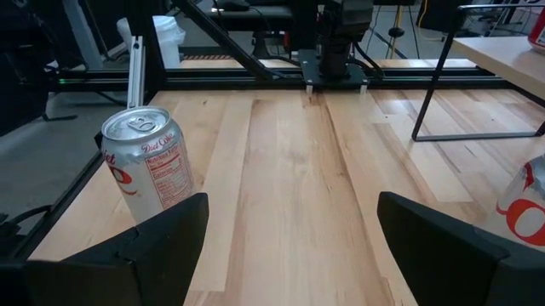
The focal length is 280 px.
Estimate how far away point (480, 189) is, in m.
0.330
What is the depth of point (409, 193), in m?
0.327
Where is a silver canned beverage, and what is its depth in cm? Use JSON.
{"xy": [145, 151], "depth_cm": 21.3}
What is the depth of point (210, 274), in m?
0.248
